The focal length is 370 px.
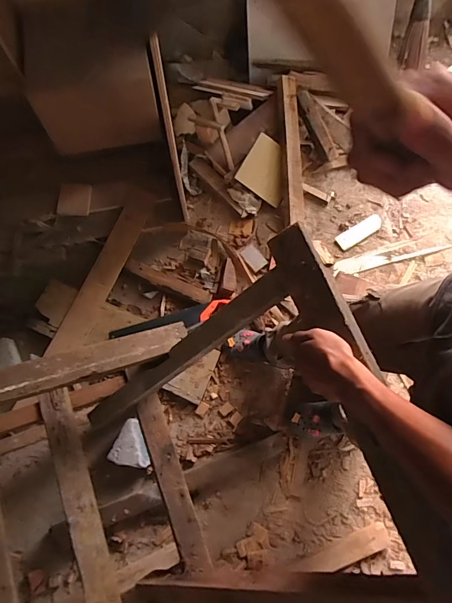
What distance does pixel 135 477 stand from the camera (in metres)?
1.184

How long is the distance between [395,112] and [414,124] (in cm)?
1.2

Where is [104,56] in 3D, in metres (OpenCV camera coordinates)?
(-0.440, -0.890, 1.347)

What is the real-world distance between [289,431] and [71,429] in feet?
2.220

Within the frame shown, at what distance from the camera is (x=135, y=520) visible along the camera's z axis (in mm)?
1115

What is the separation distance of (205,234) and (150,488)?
0.883 metres

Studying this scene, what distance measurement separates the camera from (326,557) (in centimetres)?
107.7

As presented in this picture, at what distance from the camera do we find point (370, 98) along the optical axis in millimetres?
181

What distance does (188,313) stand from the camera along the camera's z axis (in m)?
1.305

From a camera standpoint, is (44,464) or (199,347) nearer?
(199,347)

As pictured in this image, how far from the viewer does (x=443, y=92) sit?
20.9 centimetres

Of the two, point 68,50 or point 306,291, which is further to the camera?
point 68,50

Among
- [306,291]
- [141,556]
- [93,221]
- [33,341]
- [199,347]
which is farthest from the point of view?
[93,221]

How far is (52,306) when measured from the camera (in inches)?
50.49

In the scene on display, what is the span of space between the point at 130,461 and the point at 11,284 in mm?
753

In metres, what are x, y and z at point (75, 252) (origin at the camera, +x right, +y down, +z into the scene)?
(-0.543, -0.177, 1.344)

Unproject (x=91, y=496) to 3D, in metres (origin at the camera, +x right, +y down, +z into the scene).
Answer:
(-0.281, 0.406, 0.774)

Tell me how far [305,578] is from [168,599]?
1.043 ft

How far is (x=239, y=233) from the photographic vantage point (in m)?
1.413

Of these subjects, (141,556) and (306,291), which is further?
(141,556)

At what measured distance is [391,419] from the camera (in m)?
0.387

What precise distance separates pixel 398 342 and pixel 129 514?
95.3cm

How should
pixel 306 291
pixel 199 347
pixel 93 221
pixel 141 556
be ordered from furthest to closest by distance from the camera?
1. pixel 93 221
2. pixel 141 556
3. pixel 199 347
4. pixel 306 291
